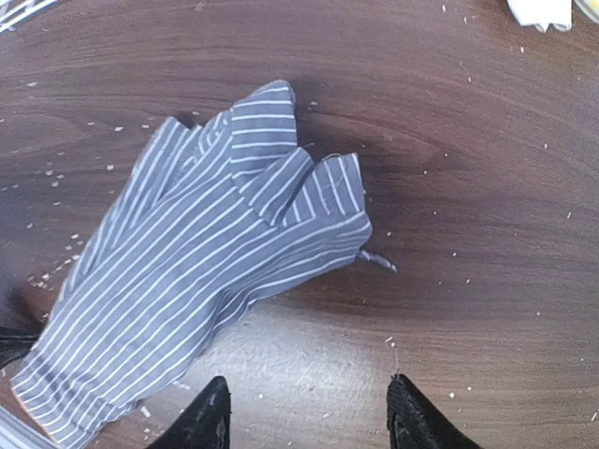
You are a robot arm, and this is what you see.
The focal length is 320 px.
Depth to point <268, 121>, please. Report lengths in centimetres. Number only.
15.0

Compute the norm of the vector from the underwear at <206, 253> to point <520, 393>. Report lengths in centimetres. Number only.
21.5

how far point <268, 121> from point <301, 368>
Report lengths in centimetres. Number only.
13.3

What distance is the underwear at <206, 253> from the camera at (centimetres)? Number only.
15.6

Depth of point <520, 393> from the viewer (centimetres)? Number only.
15.5

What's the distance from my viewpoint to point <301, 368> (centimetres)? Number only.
16.5

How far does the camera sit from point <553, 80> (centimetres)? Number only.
16.0

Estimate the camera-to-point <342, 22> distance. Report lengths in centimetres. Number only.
17.0

